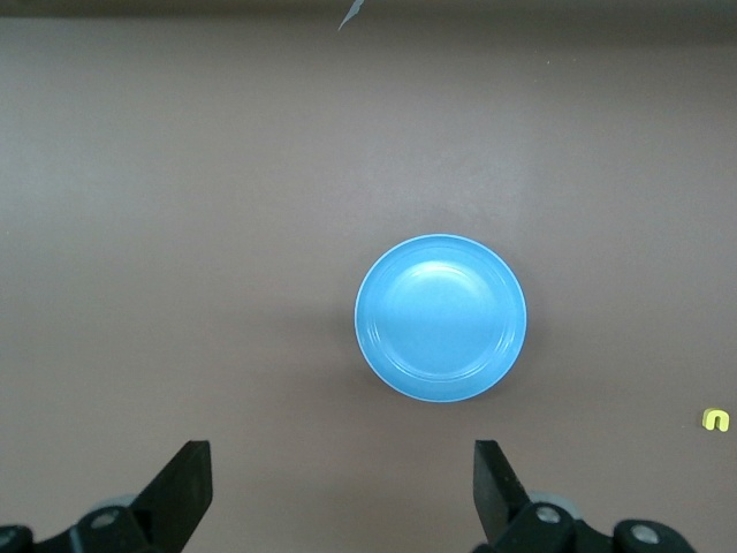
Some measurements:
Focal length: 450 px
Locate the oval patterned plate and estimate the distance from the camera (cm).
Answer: I can't see the oval patterned plate here.
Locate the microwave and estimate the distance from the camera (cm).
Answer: The camera can't see the microwave from here.
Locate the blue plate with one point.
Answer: (x=440, y=317)
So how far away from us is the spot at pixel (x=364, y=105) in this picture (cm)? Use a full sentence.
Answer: The spot at pixel (x=364, y=105) appears at a camera distance of 53.1 centimetres.
